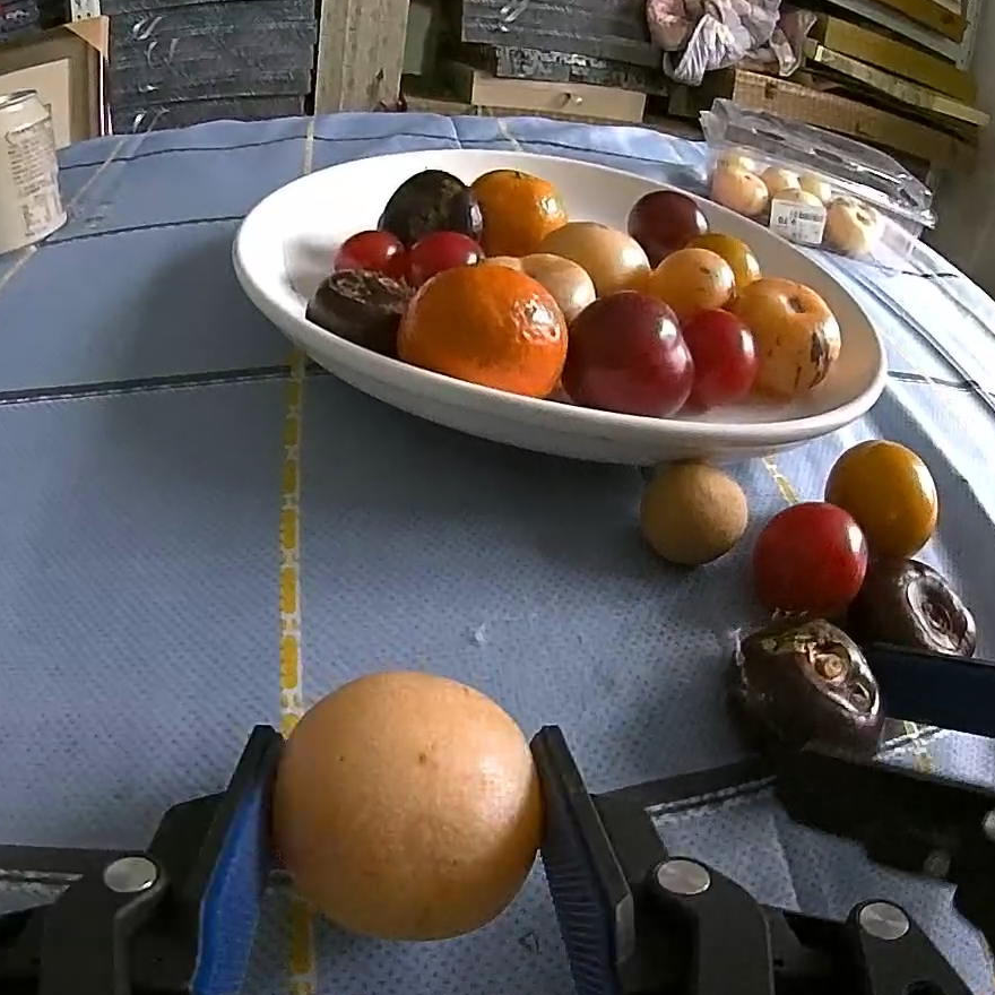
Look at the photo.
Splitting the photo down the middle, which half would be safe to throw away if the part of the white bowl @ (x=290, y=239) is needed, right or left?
Right.
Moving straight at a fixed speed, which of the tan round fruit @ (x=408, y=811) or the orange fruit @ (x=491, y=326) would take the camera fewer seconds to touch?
The tan round fruit.
